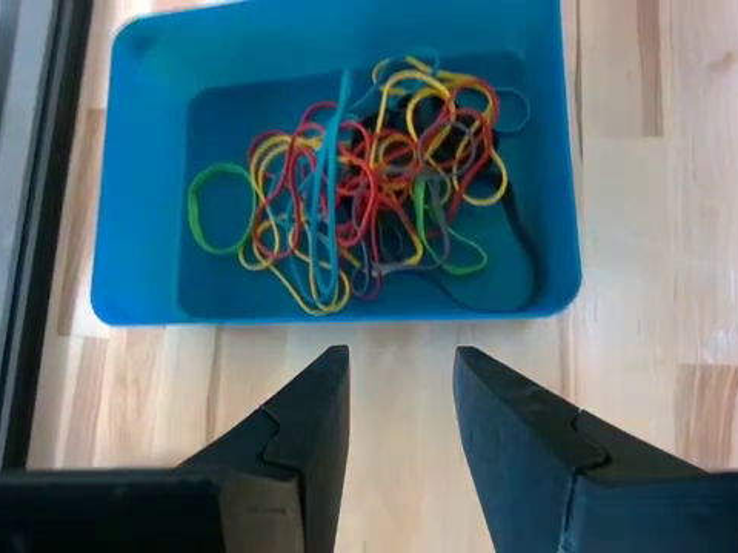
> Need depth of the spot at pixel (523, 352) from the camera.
0.285 m
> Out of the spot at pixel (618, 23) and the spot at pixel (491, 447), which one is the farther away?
the spot at pixel (618, 23)
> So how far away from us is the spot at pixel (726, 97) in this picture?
0.285 m
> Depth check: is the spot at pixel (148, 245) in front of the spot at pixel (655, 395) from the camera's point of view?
no
